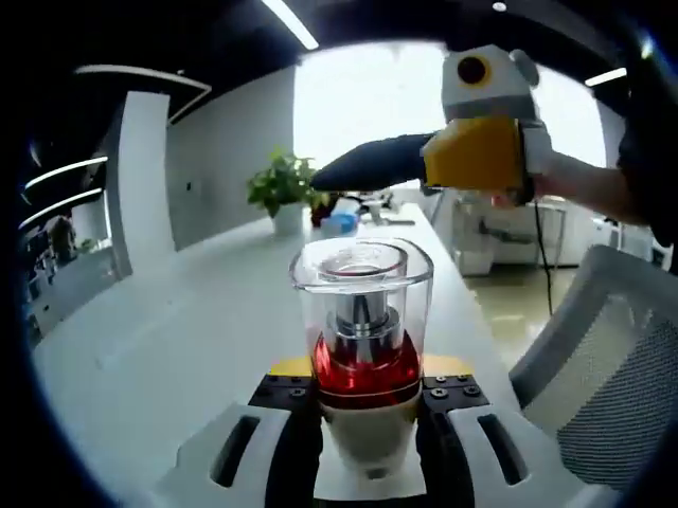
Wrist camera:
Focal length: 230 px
Guess how far the spot at pixel [332, 141] is from the lens. Measure in metres. No need to be exact.
2.0 m

The spot at pixel [323, 356] is less than 0.1 m from camera, true?
Yes

Let me know the depth of the spot at pixel [465, 217]. Measure in metres. No need to be exact.
1.9 m

